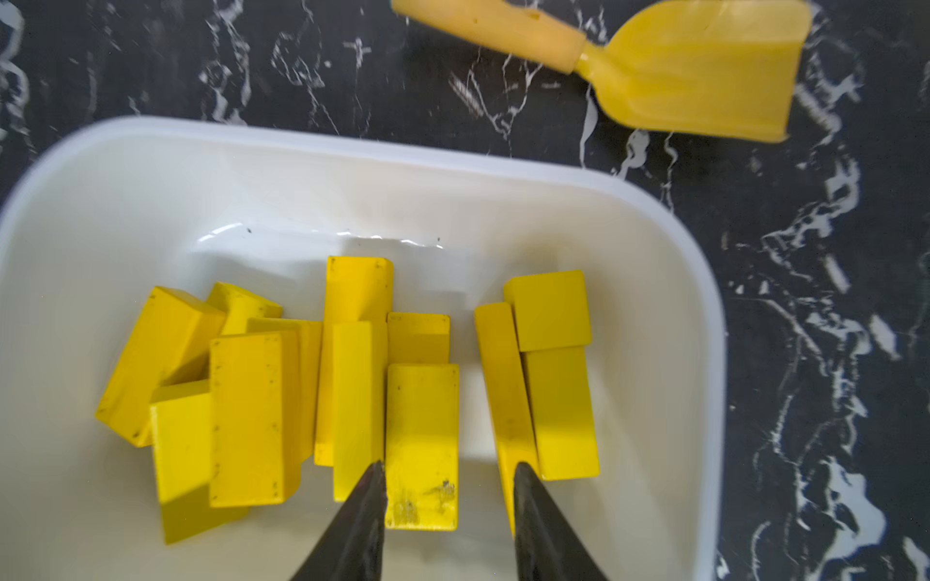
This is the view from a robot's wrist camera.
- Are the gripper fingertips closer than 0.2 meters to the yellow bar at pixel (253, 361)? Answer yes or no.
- yes
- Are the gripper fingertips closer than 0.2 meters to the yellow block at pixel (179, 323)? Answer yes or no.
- yes
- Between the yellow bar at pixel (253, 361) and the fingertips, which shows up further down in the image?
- the fingertips
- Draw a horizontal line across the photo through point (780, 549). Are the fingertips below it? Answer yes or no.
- no
